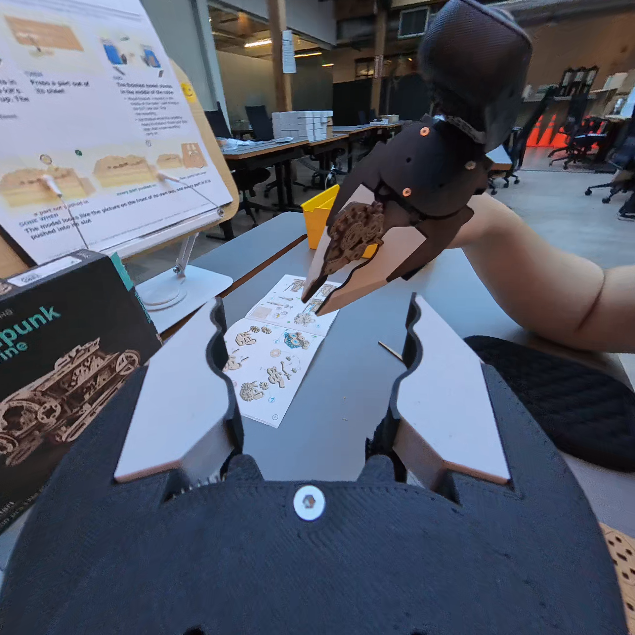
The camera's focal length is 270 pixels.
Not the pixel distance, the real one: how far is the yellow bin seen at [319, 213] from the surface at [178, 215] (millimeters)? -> Approximately 284mm.
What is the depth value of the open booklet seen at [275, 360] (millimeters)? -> Approximately 357mm.
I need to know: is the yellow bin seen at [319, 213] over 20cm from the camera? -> Yes.
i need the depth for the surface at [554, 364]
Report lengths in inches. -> Approximately 12.6in.
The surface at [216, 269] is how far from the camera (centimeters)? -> Approximately 57.7cm.
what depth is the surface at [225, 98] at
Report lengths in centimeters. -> Approximately 460.9cm.
